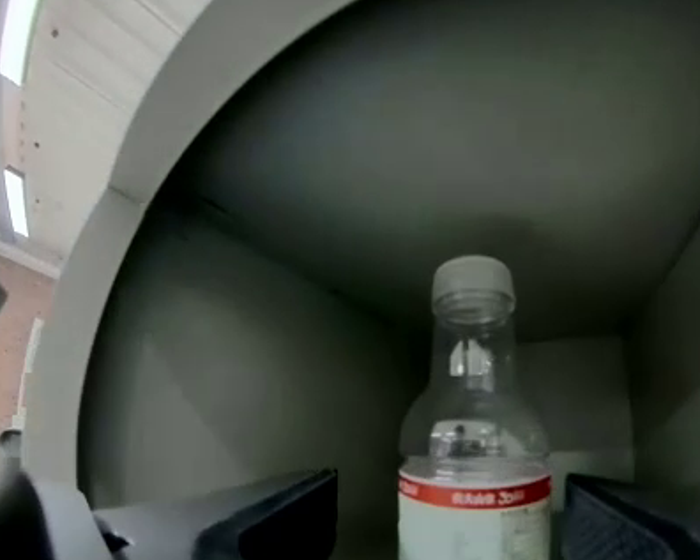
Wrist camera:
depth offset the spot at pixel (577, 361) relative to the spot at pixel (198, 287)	7.3 cm.
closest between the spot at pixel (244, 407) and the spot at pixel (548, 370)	The spot at pixel (244, 407).
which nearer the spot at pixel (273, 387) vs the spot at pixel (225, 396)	The spot at pixel (225, 396).
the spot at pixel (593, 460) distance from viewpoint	17.4 cm.
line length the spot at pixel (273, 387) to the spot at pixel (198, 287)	8.1 cm.
